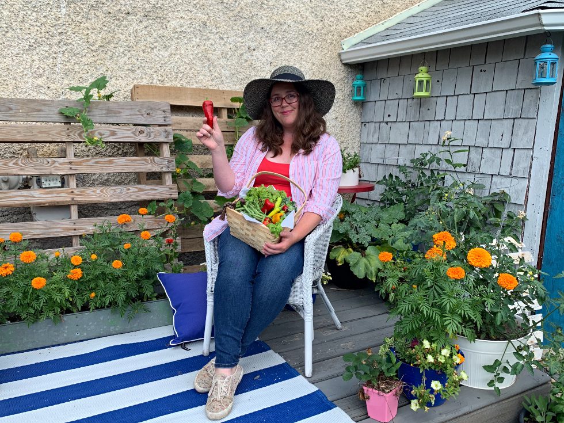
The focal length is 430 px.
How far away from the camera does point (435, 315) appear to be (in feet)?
5.30

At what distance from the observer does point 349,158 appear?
3.39 metres

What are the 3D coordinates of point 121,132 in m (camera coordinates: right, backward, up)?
(-0.96, -2.56, 0.47)

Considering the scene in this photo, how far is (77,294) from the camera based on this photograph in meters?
2.24

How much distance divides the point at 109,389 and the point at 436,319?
56.0 inches

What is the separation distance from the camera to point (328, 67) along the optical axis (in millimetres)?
3619

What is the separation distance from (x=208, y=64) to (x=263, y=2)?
25.7 inches

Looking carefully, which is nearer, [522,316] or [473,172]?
[522,316]

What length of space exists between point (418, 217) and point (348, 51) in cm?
174

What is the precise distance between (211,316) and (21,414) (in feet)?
2.86

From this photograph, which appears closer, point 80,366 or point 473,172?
point 80,366

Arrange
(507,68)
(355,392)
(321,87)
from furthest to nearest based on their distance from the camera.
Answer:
(507,68) → (321,87) → (355,392)

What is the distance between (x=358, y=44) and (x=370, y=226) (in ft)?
5.43

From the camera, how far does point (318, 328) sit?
8.21 feet

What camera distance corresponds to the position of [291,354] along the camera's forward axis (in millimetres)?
2215

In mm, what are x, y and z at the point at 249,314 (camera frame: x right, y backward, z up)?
(-140, -1860, -445)

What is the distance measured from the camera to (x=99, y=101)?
2.50 meters

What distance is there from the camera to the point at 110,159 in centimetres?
254

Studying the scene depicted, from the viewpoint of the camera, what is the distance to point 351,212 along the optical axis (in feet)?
10.1

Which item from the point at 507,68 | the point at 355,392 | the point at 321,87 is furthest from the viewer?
the point at 507,68

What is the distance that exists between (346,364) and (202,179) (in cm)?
165

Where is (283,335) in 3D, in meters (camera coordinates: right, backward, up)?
(0.01, -2.43, -0.70)
